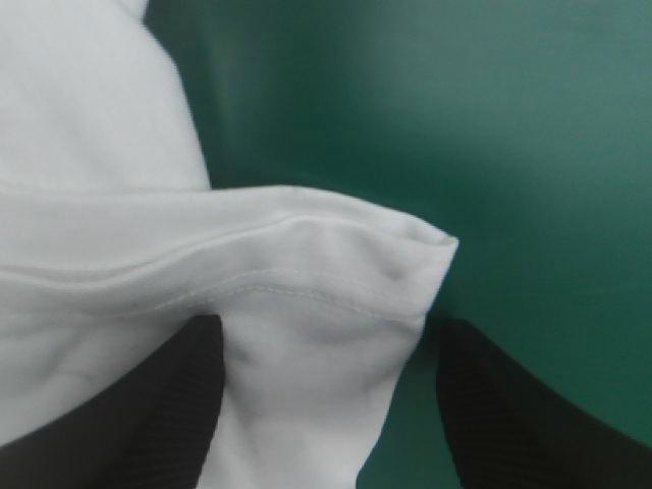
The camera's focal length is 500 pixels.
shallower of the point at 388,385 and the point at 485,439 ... point at 485,439
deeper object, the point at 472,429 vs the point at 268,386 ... point at 268,386
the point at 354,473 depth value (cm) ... 13.7
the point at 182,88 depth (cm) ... 9.7
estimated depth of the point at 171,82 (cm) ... 9.5
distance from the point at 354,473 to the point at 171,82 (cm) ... 11.0
